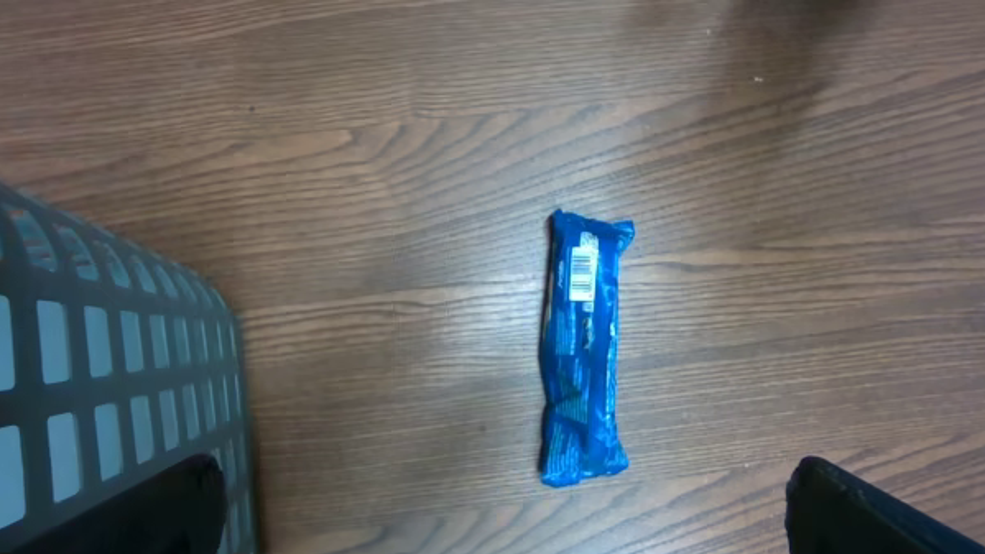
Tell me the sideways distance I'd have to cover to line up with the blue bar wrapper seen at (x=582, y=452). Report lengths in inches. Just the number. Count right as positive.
+2.3
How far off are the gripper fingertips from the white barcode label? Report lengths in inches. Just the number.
11.3
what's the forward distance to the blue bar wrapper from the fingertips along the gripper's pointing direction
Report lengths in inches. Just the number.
8.3
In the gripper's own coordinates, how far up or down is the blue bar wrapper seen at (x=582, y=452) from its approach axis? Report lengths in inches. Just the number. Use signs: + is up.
-7.3
